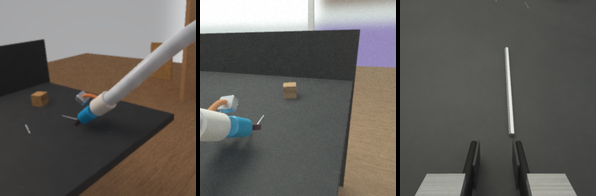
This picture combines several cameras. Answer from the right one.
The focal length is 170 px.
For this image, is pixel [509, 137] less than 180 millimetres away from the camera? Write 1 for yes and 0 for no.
1

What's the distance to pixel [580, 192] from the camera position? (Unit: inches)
3.8 inches or so.

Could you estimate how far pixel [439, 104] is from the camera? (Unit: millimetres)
It's roughly 115 millimetres from the lens.

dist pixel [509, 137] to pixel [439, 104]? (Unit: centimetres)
The distance is about 5.1 centimetres.

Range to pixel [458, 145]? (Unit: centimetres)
Looks like 10.1 centimetres.

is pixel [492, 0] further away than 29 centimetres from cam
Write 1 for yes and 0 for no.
0

